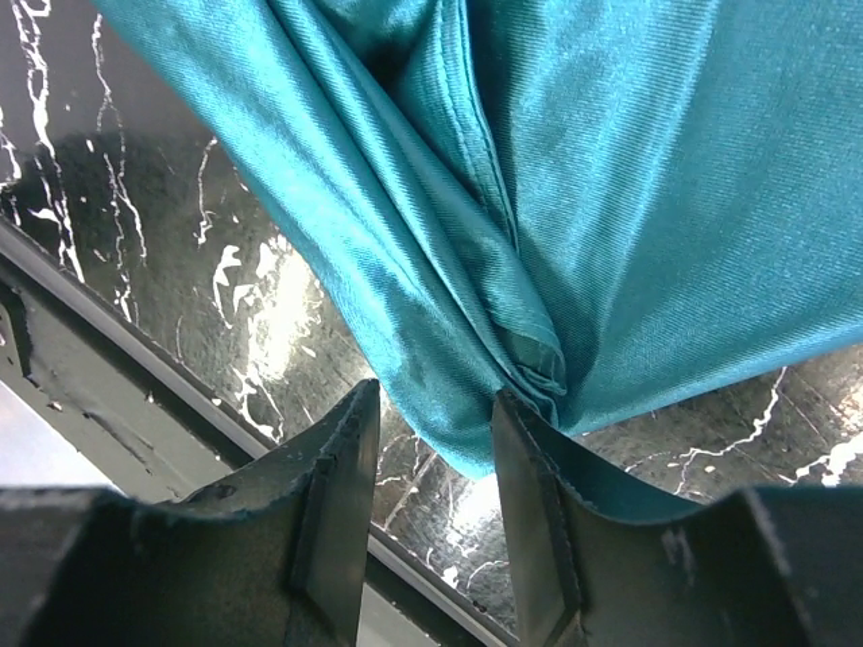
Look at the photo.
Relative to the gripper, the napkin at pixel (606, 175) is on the right.
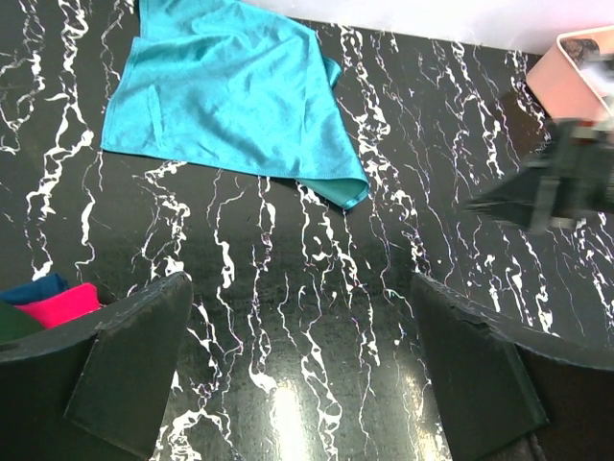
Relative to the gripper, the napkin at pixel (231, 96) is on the left.
